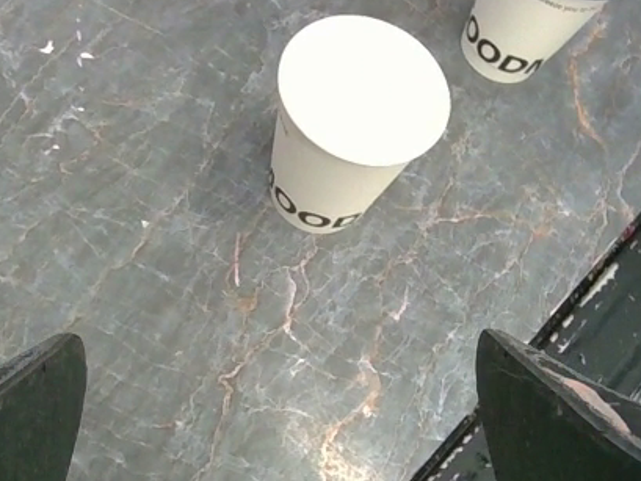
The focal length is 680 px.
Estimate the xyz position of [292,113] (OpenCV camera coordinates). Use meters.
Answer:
(-0.014, -0.061, 0.326)

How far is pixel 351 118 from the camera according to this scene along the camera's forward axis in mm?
332

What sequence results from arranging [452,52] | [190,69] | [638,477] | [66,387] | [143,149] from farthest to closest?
[452,52] > [190,69] > [143,149] > [66,387] > [638,477]

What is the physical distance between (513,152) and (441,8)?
0.132 meters

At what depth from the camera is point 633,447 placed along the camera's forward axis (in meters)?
0.085

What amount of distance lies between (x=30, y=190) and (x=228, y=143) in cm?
12.5

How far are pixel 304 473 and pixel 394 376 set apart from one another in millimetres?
78

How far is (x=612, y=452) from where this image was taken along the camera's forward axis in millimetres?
87

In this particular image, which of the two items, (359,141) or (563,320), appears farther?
(563,320)

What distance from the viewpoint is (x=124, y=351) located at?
1.209ft

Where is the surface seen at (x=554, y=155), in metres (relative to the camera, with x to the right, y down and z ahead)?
(0.167, -0.061, 0.497)

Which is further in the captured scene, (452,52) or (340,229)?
(452,52)

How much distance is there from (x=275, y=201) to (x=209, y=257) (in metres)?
0.054

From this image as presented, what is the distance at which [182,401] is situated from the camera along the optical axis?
0.365 metres

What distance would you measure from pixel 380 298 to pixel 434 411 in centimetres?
7.4

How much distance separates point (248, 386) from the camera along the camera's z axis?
0.377m

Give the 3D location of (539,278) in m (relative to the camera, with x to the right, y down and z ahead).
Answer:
(0.143, 0.025, 0.450)

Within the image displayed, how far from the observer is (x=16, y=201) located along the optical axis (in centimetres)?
39.0

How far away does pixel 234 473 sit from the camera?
1.165 feet

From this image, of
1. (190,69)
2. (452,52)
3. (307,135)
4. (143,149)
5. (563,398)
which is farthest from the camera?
(452,52)

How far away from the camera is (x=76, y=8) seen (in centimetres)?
45.6

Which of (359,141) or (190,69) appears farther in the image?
(190,69)

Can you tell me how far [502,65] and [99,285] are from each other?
31.9cm
